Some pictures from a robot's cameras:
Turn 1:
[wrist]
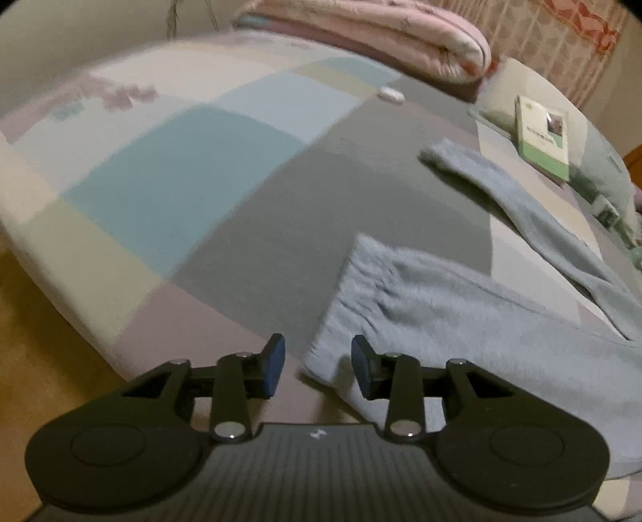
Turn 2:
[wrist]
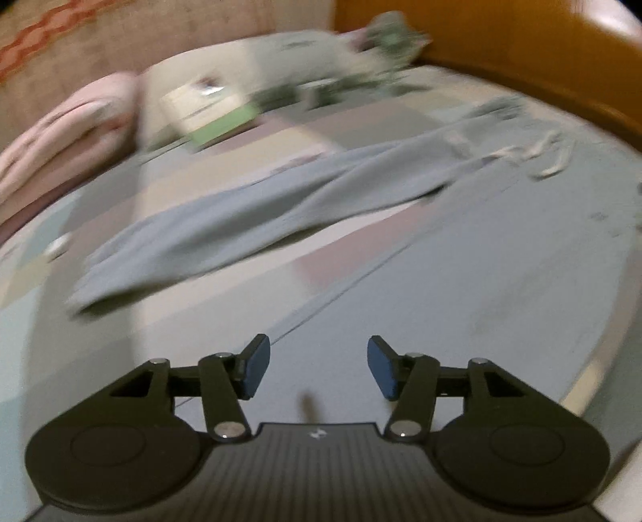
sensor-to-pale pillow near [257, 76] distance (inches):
25.4
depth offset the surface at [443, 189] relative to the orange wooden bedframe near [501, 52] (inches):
-11.5
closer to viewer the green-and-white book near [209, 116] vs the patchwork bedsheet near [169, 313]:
patchwork bedsheet
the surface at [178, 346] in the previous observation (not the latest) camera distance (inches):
6.6
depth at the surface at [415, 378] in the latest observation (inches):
3.3
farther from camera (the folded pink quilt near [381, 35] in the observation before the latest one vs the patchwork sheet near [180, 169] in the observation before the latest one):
folded pink quilt
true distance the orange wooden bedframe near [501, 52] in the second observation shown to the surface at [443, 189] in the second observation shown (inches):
31.5
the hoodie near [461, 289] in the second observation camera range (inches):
9.9
